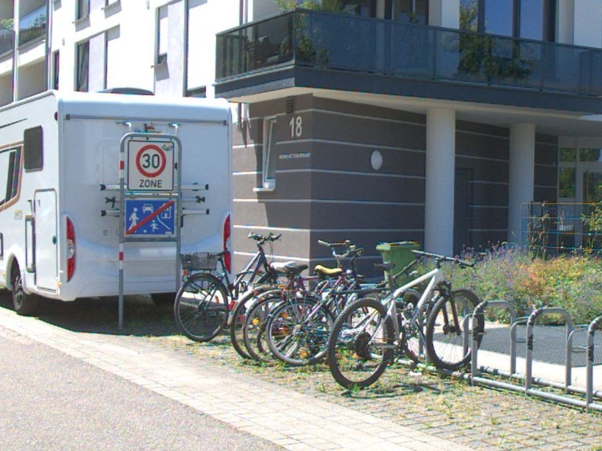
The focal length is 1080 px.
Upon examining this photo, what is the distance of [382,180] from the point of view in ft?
67.8

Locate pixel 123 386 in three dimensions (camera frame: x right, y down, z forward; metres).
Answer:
(-1.42, 1.23, 8.85)

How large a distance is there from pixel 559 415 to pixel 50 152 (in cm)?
828

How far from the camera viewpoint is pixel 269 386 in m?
8.82

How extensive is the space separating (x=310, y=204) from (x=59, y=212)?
648 cm

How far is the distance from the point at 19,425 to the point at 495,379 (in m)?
3.76

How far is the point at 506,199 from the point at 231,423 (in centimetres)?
1815

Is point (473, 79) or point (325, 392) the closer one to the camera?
point (325, 392)

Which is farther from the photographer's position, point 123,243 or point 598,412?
point 123,243

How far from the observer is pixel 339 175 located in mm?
19560

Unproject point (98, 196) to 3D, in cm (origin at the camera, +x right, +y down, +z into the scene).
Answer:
(-247, -33, 1350)

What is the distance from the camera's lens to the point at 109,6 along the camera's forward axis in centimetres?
2920

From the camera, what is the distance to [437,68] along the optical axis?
772 inches

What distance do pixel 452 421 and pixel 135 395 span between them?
2570mm

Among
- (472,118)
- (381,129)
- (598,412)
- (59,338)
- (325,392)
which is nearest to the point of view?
(598,412)

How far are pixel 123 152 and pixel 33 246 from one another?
2406 millimetres

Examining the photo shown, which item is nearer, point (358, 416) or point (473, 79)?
point (358, 416)

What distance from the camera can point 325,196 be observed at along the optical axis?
761 inches

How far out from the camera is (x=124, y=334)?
12395mm

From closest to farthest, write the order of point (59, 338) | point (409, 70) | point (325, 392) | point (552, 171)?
1. point (325, 392)
2. point (59, 338)
3. point (409, 70)
4. point (552, 171)

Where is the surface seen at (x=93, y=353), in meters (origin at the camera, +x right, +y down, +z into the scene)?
(-2.04, 1.21, 10.95)

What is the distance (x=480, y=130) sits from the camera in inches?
930

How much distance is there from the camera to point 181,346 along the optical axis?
11214 mm
